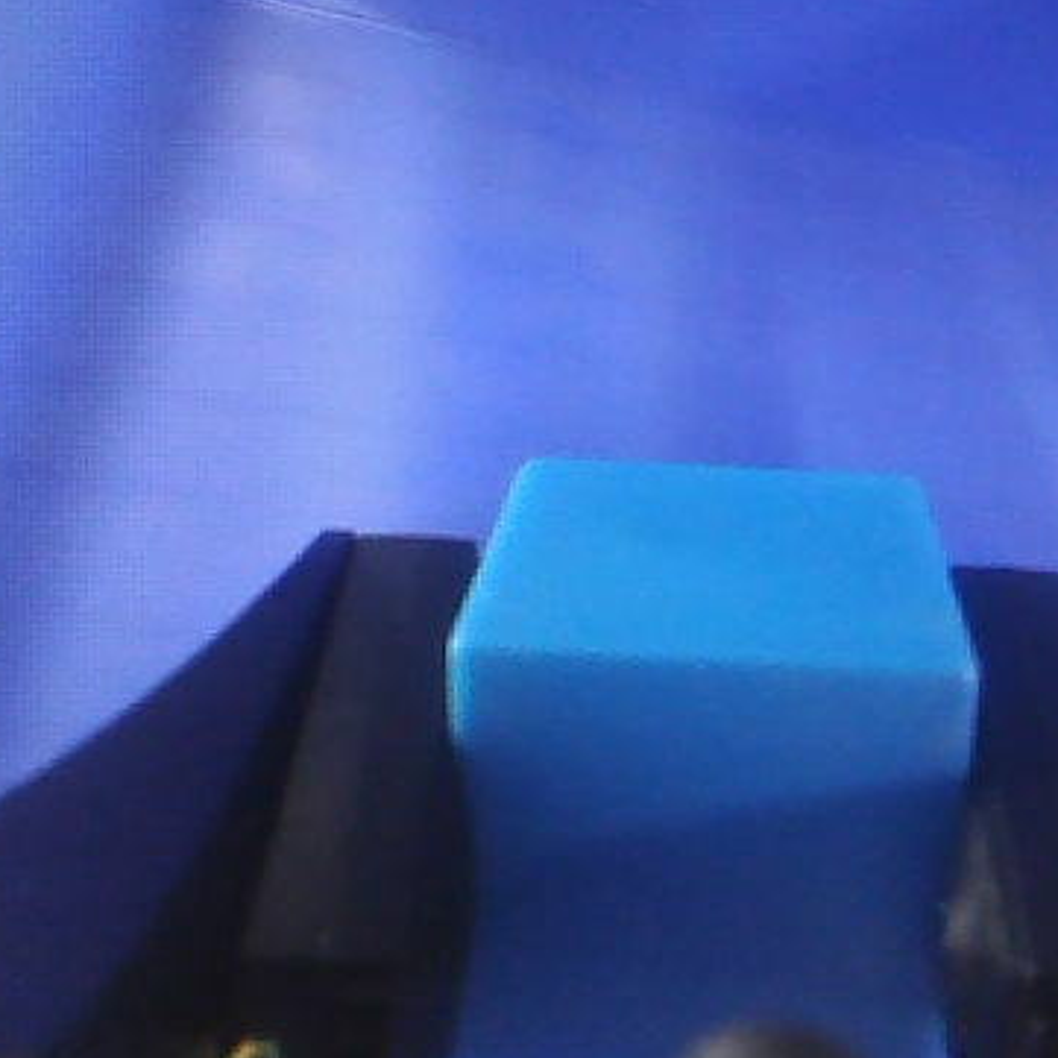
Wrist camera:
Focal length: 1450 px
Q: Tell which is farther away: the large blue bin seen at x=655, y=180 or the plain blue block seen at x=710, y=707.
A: The large blue bin.
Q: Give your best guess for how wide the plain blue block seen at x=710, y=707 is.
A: 3.2 centimetres.
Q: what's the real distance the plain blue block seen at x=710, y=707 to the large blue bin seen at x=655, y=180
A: 35.8 centimetres.
